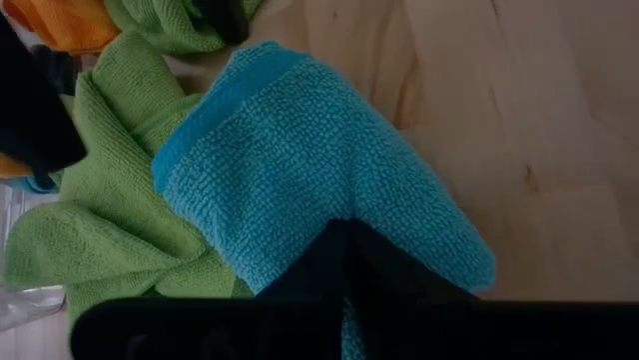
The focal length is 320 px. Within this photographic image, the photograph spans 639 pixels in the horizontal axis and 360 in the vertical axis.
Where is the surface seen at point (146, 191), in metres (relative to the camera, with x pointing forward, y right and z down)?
(0.160, -0.088, 0.004)

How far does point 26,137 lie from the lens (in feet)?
0.209

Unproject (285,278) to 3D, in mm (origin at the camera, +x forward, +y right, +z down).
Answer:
(66, -8, 20)

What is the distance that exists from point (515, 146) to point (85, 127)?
190mm

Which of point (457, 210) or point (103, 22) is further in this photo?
point (103, 22)

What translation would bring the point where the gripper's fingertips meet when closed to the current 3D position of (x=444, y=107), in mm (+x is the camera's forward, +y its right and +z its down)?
(11, 36, -47)

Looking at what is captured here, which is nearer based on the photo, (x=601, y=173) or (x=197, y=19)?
(x=601, y=173)

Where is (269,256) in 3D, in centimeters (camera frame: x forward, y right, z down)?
(10.2, -1.7, 2.3)

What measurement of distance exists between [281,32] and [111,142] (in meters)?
0.101

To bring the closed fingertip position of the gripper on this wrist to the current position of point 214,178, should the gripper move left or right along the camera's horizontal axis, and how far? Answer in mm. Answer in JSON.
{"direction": "left", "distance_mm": 44}

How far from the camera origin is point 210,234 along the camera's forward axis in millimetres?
105

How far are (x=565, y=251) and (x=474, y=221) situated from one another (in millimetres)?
27

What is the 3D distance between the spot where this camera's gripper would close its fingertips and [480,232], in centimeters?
4.5

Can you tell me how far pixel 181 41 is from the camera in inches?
7.02

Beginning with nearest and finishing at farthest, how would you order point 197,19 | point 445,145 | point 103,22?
1. point 445,145
2. point 197,19
3. point 103,22

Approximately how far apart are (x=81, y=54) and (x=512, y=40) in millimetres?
300

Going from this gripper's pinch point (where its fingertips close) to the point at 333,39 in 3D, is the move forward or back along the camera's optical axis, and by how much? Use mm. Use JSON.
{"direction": "forward", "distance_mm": 38}

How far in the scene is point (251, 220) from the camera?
0.337ft

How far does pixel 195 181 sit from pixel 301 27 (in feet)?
0.323

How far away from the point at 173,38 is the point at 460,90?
15.5 centimetres

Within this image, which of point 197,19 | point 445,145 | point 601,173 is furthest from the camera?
point 197,19

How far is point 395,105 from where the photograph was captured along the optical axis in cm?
13.1

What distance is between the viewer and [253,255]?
0.103 metres

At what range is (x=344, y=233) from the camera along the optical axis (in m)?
0.095

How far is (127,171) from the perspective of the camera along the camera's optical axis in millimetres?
160

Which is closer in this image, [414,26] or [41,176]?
[414,26]

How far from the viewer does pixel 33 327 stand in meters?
0.283
